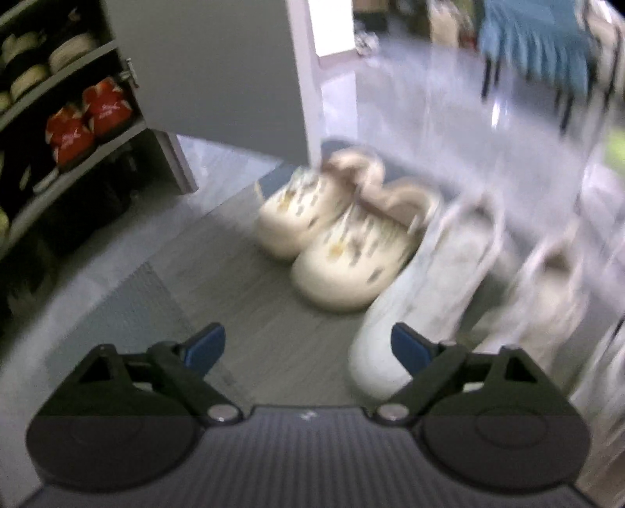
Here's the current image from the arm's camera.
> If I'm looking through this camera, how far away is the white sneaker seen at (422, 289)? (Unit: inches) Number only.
10.4
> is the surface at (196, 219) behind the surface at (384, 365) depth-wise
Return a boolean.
True
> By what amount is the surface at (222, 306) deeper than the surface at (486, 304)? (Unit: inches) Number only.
3.2
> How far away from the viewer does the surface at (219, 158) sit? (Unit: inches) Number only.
25.4
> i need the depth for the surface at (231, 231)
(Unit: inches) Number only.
18.0
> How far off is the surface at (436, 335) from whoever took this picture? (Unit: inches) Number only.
9.7
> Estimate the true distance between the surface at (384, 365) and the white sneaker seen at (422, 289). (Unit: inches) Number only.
3.2
